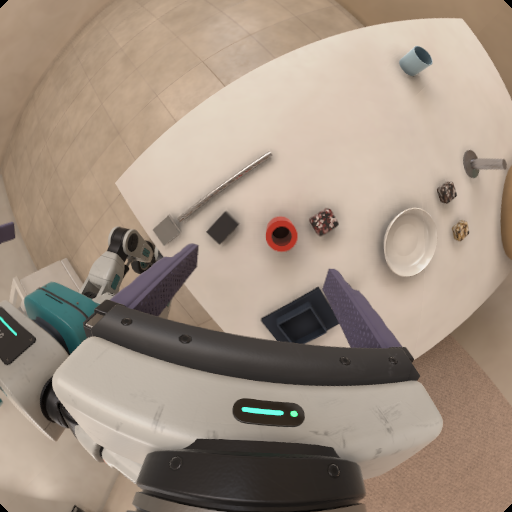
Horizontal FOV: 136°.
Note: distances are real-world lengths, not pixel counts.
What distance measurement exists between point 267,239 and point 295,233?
0.039 m

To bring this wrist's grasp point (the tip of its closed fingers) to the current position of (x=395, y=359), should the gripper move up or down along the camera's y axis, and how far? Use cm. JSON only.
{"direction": "down", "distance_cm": 3.2}

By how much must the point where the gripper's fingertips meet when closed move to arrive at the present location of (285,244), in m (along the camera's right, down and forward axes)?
(0.035, -0.028, 0.091)

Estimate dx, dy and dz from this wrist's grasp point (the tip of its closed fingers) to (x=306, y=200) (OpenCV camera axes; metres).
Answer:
(0.071, -0.097, 0.108)

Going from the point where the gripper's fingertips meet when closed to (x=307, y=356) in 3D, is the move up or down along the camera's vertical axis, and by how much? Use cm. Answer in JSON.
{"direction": "down", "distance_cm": 2.4}

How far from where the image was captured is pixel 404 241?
0.315 m

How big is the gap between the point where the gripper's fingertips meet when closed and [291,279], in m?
0.161

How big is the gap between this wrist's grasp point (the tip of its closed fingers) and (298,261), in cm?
15.3

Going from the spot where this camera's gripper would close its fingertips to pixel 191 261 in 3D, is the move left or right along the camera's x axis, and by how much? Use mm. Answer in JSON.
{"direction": "left", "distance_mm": 64}

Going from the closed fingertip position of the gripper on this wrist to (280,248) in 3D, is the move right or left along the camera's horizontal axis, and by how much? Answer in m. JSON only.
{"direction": "right", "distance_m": 0.028}

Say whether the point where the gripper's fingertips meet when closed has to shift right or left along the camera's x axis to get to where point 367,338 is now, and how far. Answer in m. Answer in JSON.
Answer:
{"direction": "right", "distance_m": 0.060}

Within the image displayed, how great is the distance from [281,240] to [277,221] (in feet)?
0.159

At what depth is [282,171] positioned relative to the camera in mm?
306

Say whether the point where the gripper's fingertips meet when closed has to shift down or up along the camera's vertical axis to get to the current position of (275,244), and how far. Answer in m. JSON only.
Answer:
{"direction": "up", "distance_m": 0.027}

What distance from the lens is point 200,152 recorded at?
0.303 m

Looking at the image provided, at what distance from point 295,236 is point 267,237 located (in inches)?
1.51

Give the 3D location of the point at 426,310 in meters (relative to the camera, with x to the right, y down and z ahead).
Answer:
(0.378, 0.121, 0.360)

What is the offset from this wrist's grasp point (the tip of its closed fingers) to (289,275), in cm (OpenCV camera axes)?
(5.0, 2.1, 14.8)

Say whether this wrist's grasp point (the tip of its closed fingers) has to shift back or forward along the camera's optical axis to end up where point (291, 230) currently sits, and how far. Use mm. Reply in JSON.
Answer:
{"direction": "forward", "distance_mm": 79}

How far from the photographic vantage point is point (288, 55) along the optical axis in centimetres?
24.0
